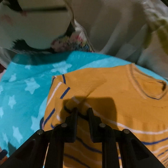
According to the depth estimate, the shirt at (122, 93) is 14.4 centimeters from the camera.
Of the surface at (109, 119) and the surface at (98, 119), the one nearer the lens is the surface at (98, 119).
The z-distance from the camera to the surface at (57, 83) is 15.6 centimeters.
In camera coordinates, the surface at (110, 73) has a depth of 16.4 centimeters.
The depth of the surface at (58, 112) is 12.4 centimeters.
